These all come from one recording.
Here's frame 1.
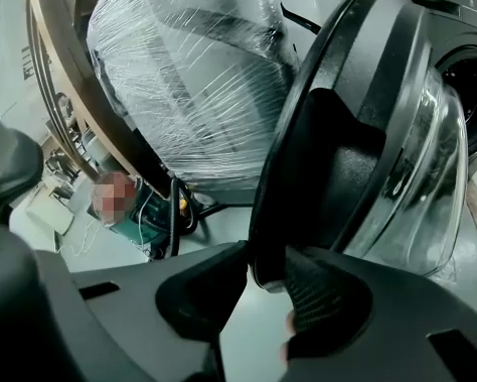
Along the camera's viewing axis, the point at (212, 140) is 48.8 cm out.
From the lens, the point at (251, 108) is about 38.2 cm away.
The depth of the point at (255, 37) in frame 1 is 26.0 cm.
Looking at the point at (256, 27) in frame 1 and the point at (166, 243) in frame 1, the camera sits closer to the point at (256, 27) in frame 1.
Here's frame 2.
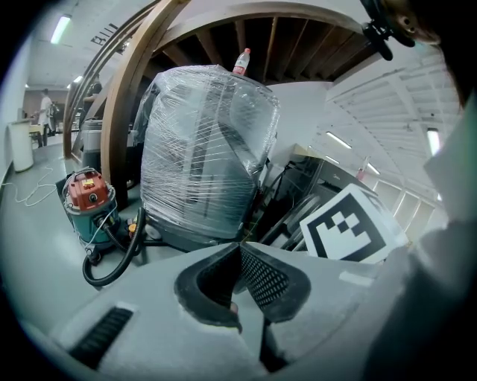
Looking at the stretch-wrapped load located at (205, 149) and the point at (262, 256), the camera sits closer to the point at (262, 256).
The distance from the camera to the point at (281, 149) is 175.4 cm.
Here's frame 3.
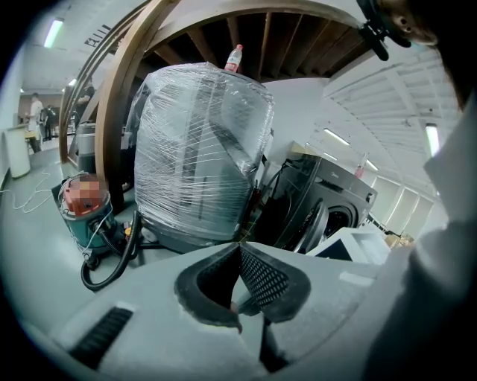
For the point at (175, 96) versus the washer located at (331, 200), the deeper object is the washer located at (331, 200).
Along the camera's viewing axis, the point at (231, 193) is 51.4 cm out.
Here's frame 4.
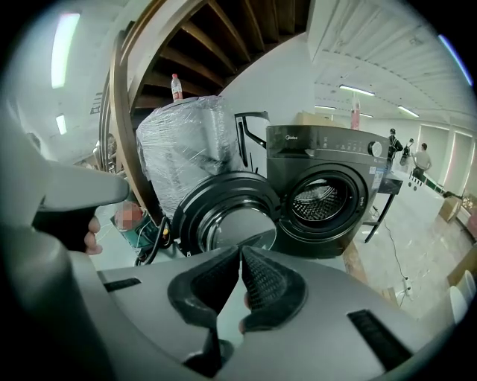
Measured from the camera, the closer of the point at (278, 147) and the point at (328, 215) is the point at (278, 147).
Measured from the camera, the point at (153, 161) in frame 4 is 63.8 cm away.
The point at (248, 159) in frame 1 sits 52.4 cm from the camera.
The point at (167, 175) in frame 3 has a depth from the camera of 45.1 cm.
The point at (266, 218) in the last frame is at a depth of 36.8 cm.
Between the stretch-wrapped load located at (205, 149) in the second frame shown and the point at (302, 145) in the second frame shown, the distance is 187.6 cm.
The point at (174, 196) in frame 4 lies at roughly 72.0 cm from the camera.
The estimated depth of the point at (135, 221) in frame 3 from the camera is 44.8 cm.
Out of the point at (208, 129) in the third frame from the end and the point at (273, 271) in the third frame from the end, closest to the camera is the point at (273, 271) in the third frame from the end.
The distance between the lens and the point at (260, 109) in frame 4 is 145.0 cm.
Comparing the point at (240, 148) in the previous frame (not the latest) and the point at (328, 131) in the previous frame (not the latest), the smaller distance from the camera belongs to the point at (240, 148) in the previous frame (not the latest).
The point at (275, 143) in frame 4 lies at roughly 44.2 cm from the camera.
